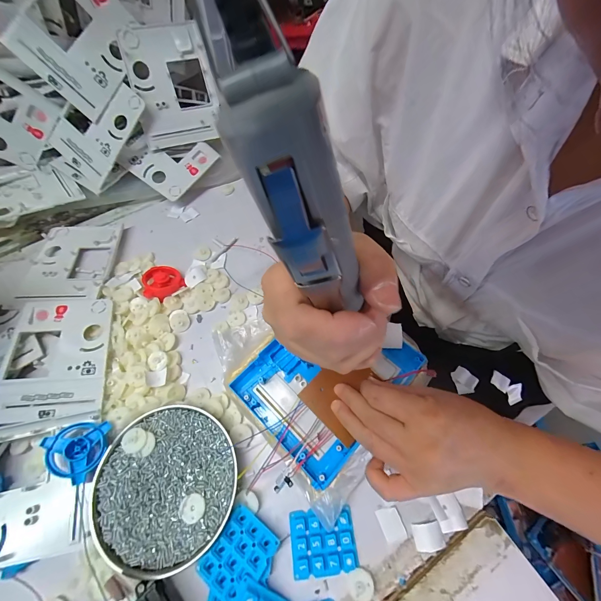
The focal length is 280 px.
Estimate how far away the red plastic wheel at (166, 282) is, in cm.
38.2
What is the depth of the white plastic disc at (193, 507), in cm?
26.8
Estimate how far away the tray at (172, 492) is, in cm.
27.2
